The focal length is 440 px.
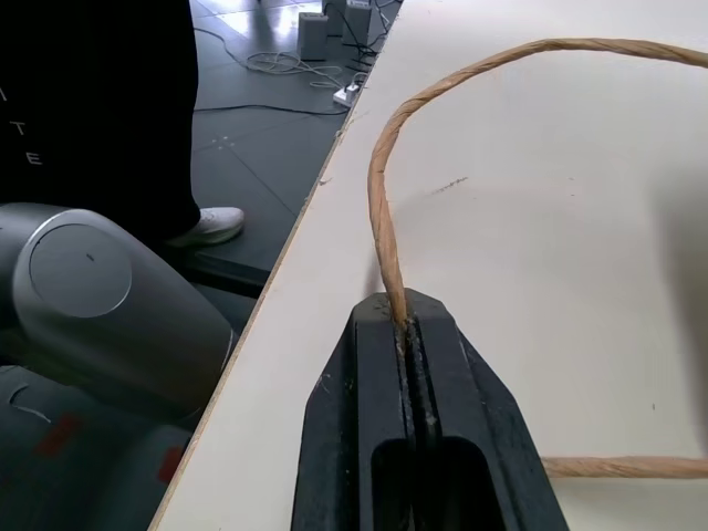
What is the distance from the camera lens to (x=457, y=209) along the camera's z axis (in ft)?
0.439

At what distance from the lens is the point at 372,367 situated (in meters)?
0.067

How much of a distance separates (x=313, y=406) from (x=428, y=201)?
85 millimetres

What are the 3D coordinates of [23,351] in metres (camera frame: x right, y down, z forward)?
(-0.184, 0.049, 0.243)

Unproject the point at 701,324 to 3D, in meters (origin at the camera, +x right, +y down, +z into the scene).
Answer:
(0.098, 0.017, 0.119)

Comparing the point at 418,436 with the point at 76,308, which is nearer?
the point at 418,436

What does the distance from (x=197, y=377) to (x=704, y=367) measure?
11.56 inches

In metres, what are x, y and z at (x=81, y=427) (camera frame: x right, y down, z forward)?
(-0.506, 0.309, 0.812)

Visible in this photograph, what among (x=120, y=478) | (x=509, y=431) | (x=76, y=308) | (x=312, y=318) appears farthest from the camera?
(x=120, y=478)

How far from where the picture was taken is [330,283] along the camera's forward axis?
0.115 meters

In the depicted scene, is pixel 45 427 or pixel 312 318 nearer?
pixel 312 318

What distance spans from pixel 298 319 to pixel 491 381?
5.3cm

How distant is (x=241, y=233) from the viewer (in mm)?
1102

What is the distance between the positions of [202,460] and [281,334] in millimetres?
32

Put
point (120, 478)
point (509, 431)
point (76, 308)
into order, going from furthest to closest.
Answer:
1. point (120, 478)
2. point (76, 308)
3. point (509, 431)

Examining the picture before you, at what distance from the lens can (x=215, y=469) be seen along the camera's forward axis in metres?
0.087

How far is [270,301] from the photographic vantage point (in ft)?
0.366

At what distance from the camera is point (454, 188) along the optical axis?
0.457 ft

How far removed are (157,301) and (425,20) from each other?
238 millimetres

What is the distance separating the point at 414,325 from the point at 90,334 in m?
0.240

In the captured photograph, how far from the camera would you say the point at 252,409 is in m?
0.094

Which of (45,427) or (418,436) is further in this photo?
(45,427)

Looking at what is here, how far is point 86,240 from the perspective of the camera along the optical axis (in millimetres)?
256
